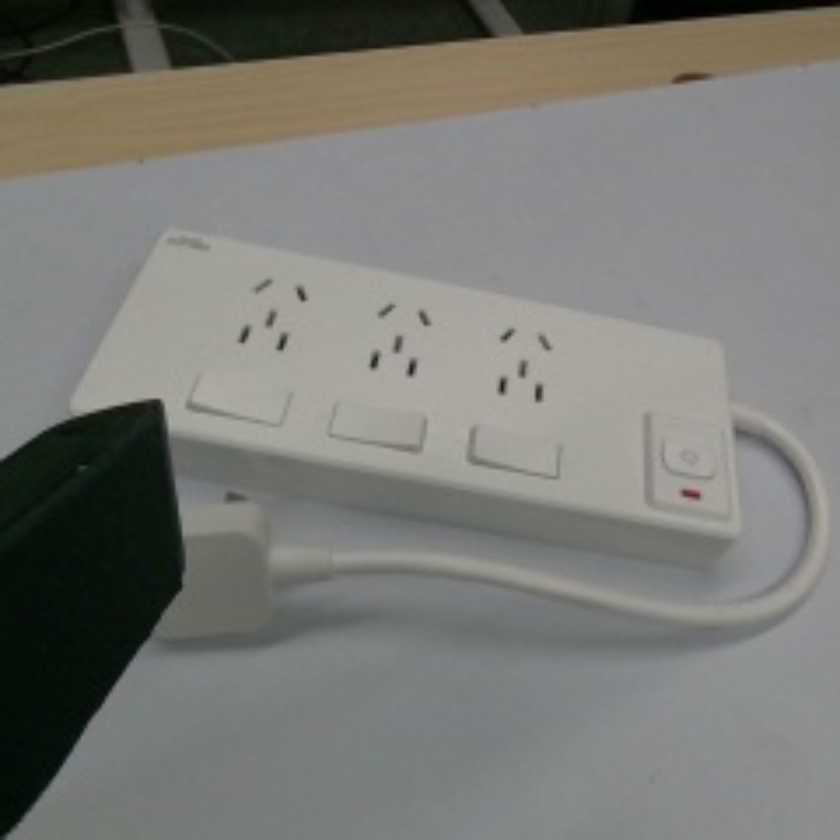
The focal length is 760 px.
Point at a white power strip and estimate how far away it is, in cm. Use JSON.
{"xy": [404, 393], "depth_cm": 25.1}
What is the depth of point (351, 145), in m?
0.362
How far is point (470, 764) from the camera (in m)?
0.212
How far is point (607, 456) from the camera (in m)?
0.251
